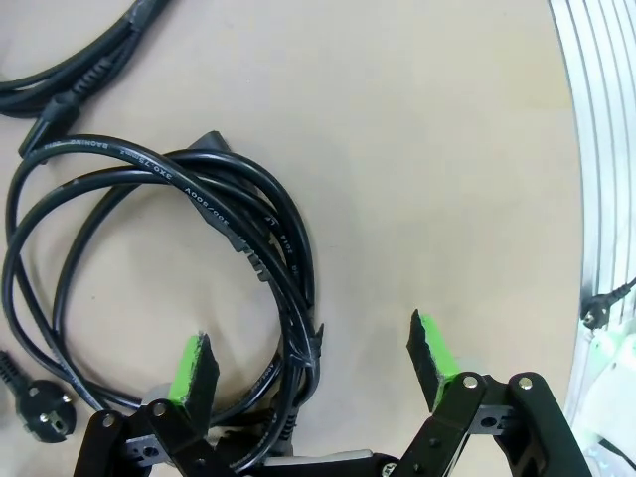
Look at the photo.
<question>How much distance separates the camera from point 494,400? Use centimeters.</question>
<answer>It's roughly 9.0 centimeters from the lens.</answer>
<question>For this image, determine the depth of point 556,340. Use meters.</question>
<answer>0.173 meters.</answer>
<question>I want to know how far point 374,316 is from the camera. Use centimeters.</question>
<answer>Approximately 16.1 centimeters.</answer>
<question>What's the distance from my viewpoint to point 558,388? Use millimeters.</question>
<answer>I'd estimate 183 millimeters.</answer>
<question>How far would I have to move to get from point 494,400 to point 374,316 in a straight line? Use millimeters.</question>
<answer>I get 77 millimeters.</answer>
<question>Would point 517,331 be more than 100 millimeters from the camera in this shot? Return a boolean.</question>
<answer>True</answer>
